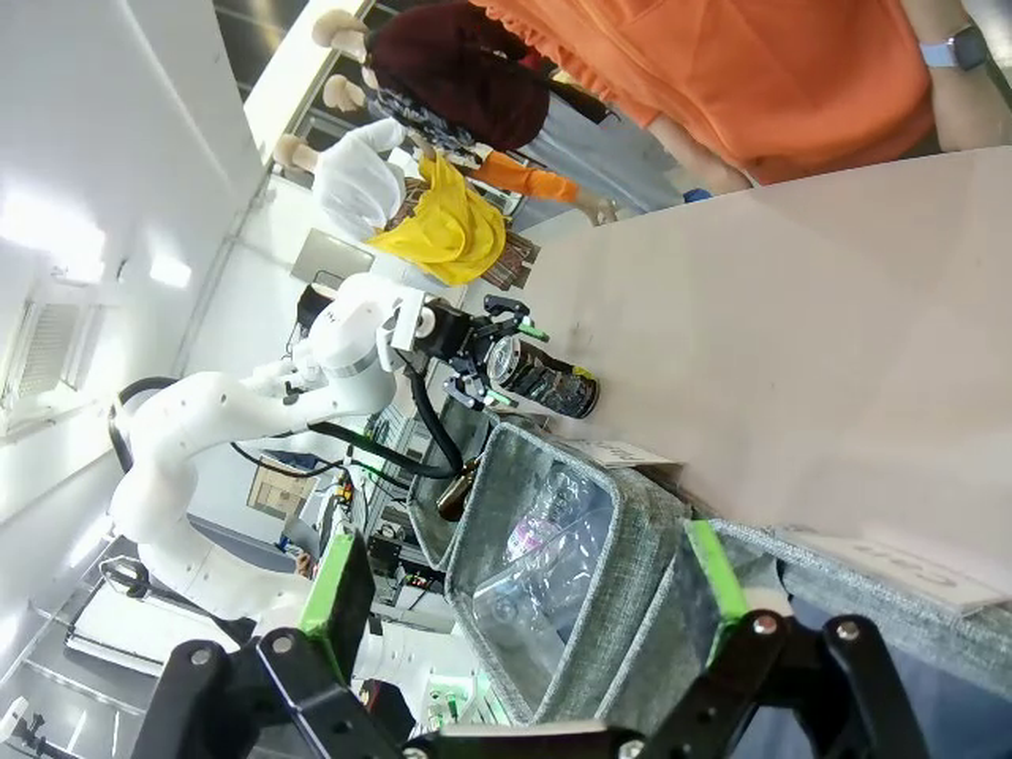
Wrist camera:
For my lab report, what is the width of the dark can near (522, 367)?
0.053 meters
